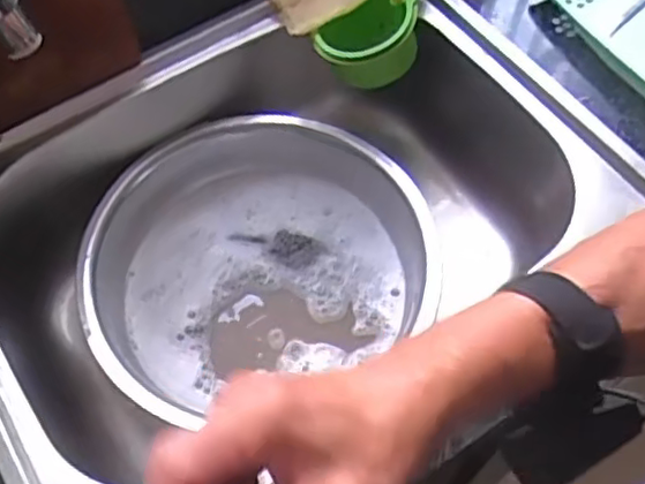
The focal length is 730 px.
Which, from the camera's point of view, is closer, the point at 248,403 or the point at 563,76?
the point at 248,403

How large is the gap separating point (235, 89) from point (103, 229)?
0.293 m

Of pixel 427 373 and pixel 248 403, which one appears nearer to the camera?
pixel 248 403

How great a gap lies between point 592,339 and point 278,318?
0.459 metres

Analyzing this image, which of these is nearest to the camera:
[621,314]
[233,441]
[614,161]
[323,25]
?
[233,441]

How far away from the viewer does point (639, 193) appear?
646 mm

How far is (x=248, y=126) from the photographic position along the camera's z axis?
794 mm

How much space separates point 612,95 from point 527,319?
433mm

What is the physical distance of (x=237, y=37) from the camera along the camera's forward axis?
74.4 centimetres

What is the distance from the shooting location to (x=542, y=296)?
0.354 meters

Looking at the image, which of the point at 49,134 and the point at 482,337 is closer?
the point at 482,337

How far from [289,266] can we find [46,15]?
34.2 cm

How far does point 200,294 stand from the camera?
2.650 ft

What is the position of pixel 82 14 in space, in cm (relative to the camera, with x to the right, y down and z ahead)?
(-21.5, -20.4, 64.8)

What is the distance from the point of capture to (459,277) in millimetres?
846

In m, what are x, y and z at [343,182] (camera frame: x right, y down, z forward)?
(0.023, -0.066, 0.808)

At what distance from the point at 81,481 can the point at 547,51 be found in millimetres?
582

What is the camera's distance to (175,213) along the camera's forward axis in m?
0.803

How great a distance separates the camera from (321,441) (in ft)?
0.940

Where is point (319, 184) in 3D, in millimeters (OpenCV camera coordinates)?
(-4, -64, 816)

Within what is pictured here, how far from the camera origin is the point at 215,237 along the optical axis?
2.624 feet

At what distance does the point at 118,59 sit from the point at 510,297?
483mm

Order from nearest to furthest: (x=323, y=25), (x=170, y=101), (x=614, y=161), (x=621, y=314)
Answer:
1. (x=621, y=314)
2. (x=614, y=161)
3. (x=323, y=25)
4. (x=170, y=101)
